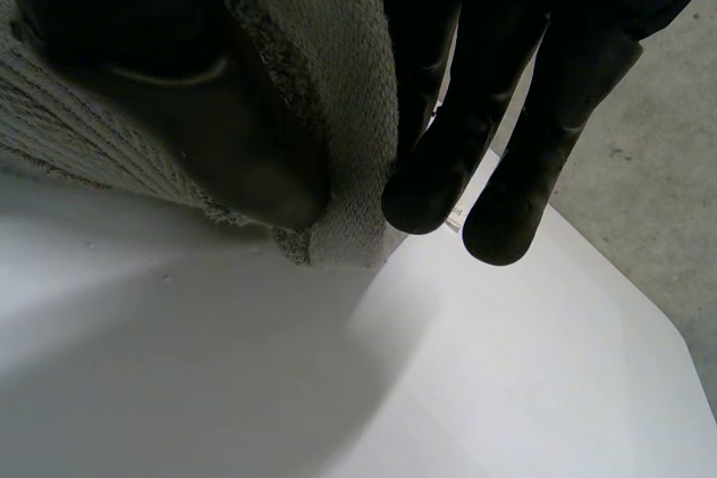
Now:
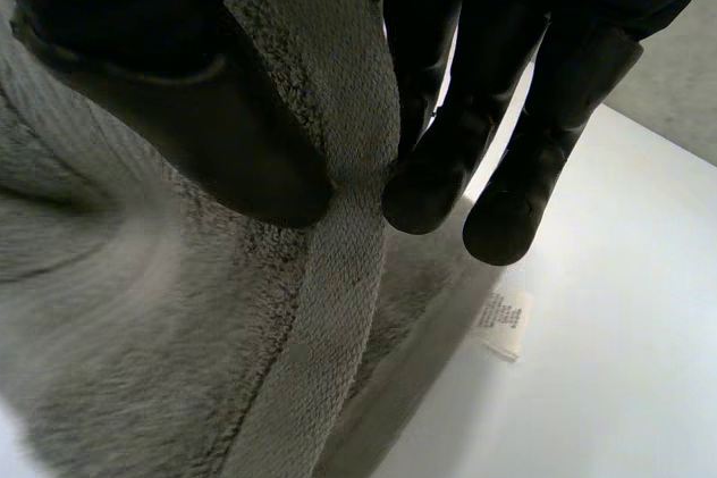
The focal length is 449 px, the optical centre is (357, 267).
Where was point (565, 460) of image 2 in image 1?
[497, 395]
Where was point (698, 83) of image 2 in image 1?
[578, 166]
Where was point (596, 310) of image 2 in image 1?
[512, 303]
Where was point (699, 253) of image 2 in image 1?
[574, 286]
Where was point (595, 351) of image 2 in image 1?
[513, 329]
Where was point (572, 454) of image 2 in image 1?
[501, 392]
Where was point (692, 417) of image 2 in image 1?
[573, 387]
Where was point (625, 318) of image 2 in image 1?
[531, 314]
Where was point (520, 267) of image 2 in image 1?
[461, 259]
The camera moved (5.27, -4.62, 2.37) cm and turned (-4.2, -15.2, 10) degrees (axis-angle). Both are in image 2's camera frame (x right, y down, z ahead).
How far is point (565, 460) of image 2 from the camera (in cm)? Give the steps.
Match in image 1: (497, 395)
Lens distortion: small
Corrected for the turn = (497, 395) rotated by (4.2, 15.2, -10) degrees = (660, 335)
Disparity in y = 335 − 460 = -125 px
Pixels from centre = 335 − 267 = 68 px
Depth = (focal length × move down − pixels from centre × move ahead) / disparity = (449 × (-4.62) − 68 × 2.37) / (-125) = (-2074.38 − 161.16) / (-125) = -2235.54 / (-125) = 17.9 cm
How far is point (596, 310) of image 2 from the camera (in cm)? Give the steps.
Match in image 1: (512, 303)
Lens distortion: small
Corrected for the turn = (512, 303) rotated by (4.2, 15.2, -10) degrees = (663, 230)
Disparity in y = 230 − 310 = -80 px
Pixels from centre = 230 − 267 = -37 px
Depth = (focal length × move down − pixels from centre × move ahead) / disparity = (449 × (-4.62) − (-37) × 2.37) / (-80) = (-2074.38 − (-87.69)) / (-80) = -1986.69 / (-80) = 24.8 cm
